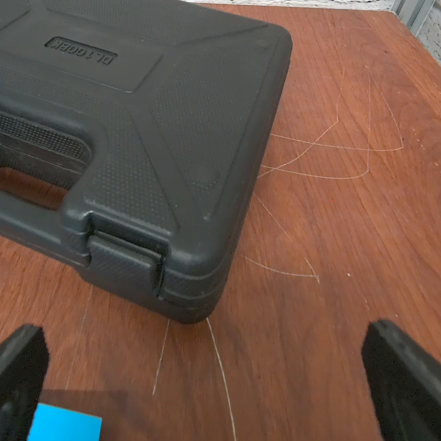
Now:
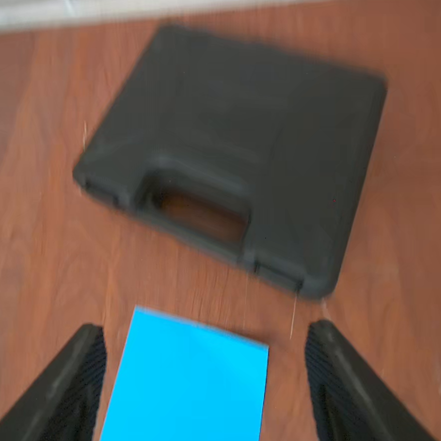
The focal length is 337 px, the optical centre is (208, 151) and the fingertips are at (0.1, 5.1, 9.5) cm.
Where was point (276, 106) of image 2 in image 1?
[155, 39]
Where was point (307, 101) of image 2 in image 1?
[197, 38]
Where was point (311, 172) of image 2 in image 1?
[194, 107]
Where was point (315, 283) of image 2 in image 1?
[187, 255]
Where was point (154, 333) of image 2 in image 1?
out of view
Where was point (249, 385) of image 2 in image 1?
out of view
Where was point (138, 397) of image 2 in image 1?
out of view
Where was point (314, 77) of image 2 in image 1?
[207, 20]
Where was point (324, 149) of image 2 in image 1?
[214, 83]
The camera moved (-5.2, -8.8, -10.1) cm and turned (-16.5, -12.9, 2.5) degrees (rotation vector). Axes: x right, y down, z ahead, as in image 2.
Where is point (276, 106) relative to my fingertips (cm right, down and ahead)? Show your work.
Match in image 1: (155, 39)
Lens distortion: small
Corrected for the turn = (155, 39) rotated by (16.5, 12.9, -2.5) degrees = (222, -81)
Disparity in y = -81 - 106 = -187 px
Pixels from centre = -81 - 151 = -232 px
Depth = (focal length × move down - pixels from centre × move ahead) / disparity = (337 × (-8.8) - (-232) × (-10.1)) / (-187) = (-2965.6 - 2343.2) / (-187) = -5308.8 / (-187) = 28.4 cm
Right of the camera ≈ 5.8 cm
Down from the camera ≈ -3.6 cm
From the fingertips = (right, down, depth) - fingertips = (5.8, -3.6, 28.4) - (0.1, 5.1, 9.5) = (5.7, -8.7, 18.9) cm
Would the fingertips close on that exact spot? no
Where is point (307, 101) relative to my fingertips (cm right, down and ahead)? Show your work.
Match in image 1: (197, 38)
Lens distortion: small
Corrected for the turn = (197, 38) rotated by (16.5, 12.9, -2.5) degrees = (270, -90)
Disparity in y = -90 - 101 = -191 px
Pixels from centre = -90 - 151 = -241 px
Depth = (focal length × move down - pixels from centre × move ahead) / disparity = (337 × (-8.8) - (-241) × (-10.1)) / (-191) = (-2965.6 - 2434.1) / (-191) = -5399.7 / (-191) = 28.3 cm
Right of the camera ≈ 8.4 cm
Down from the camera ≈ -4.0 cm
From the fingertips = (right, down, depth) - fingertips = (8.4, -4.0, 28.3) - (0.1, 5.1, 9.5) = (8.3, -9.1, 18.8) cm
Would the fingertips close on that exact spot? no
